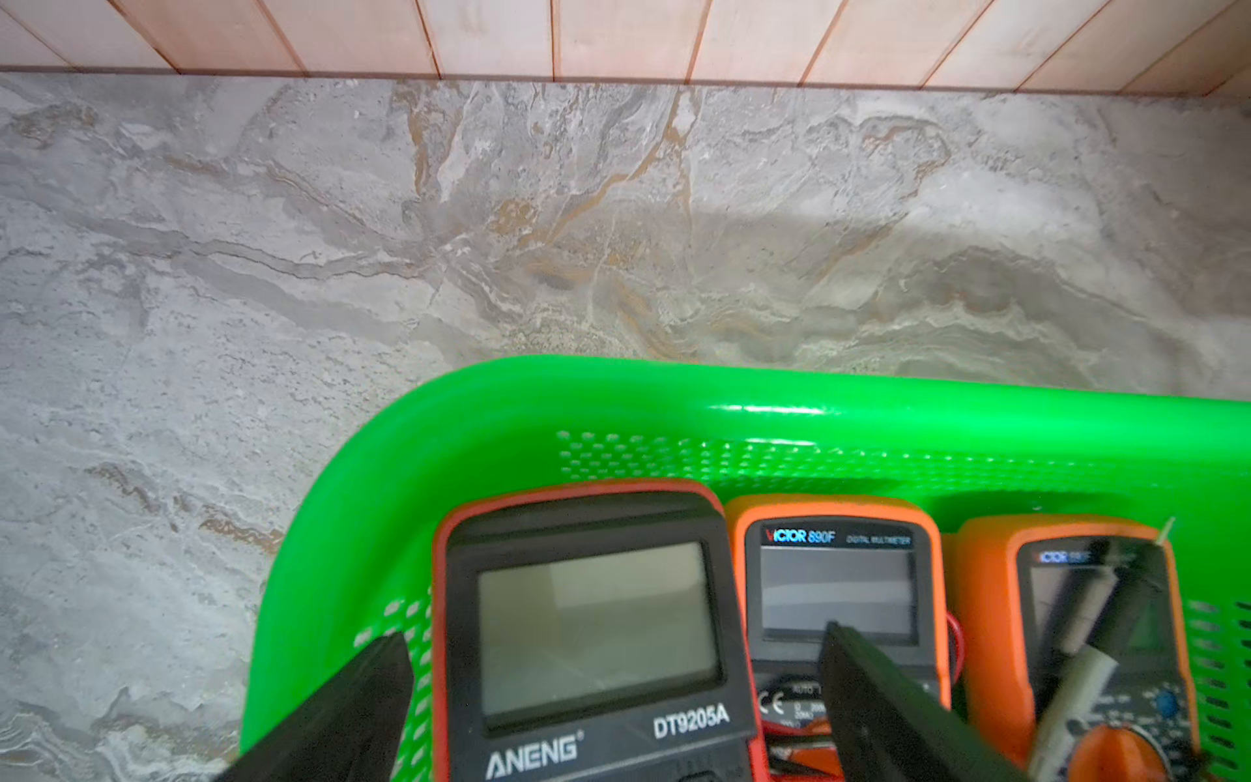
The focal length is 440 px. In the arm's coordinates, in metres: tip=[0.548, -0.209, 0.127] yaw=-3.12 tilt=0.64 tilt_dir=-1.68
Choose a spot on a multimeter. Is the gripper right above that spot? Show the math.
Multimeter: at (593, 674)
Where the gripper would land: (607, 619)
Gap right in the image ≈ -0.004 m
Gap up in the image ≈ -0.012 m
Image right, in the arm's axes = (cos(yaw), sin(yaw)) = (cos(-3.12), sin(-3.12)) = (-1.000, -0.022)
Image up, in the arm's axes = (-sin(yaw), cos(yaw)) = (0.022, -1.000)
Move = gap right × image right + gap up × image up = -0.004 × (-1.000, -0.022) + (-0.012) × (0.022, -1.000) = (0.004, 0.012) m
New position = tip + move = (0.548, -0.209) + (0.004, 0.012) = (0.552, -0.197) m
Length of the move = √(0.004² + 0.012²) = 0.013 m
Lined up (within 0.02 m)? 0.013 < 0.02, so yes
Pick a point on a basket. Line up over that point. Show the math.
Basket: at (966, 449)
Where the gripper would land: (607, 619)
Gap right in the image ≈ 0.105 m
Gap up in the image ≈ 0.042 m
Image right, in the arm's axes = (cos(yaw), sin(yaw)) = (cos(-3.12), sin(-3.12)) = (-1.000, -0.022)
Image up, in the arm's axes = (-sin(yaw), cos(yaw)) = (0.022, -1.000)
Move = gap right × image right + gap up × image up = 0.105 × (-1.000, -0.022) + 0.042 × (0.022, -1.000) = (-0.104, -0.044) m
New position = tip + move = (0.548, -0.209) + (-0.104, -0.044) = (0.444, -0.253) m
Length of the move = √((-0.104)² + (-0.044)²) = 0.113 m
Lined up before moving (within 0.02 m)? 0.113 ≥ 0.02, so no
